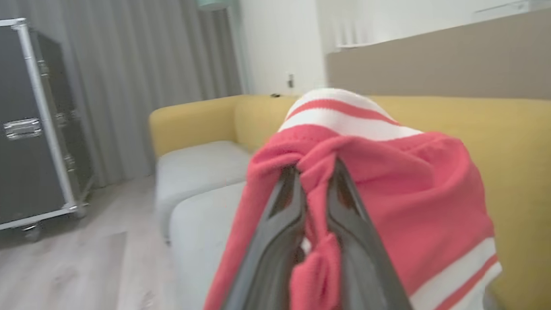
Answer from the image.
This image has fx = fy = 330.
Operator: Please compute the straight-line distance between pixel (541, 269) and the wood floor located at (16, 287).
a) 2.08 meters b) 0.97 meters
Robot: a) 2.08 meters
Operator: If you measured straight from pixel (368, 85) to pixel (283, 14) with a ruler, what would you get?
a) 0.48 meters b) 0.99 meters
Robot: b) 0.99 meters
Operator: Depth of pixel (283, 14) from the viewer?
a) 1.41 meters b) 2.17 meters
Robot: b) 2.17 meters
Operator: Calculate the distance from pixel (32, 301) to pixel (311, 28).
a) 3.22 meters b) 1.88 meters c) 9.45 meters d) 5.51 meters
Robot: b) 1.88 meters
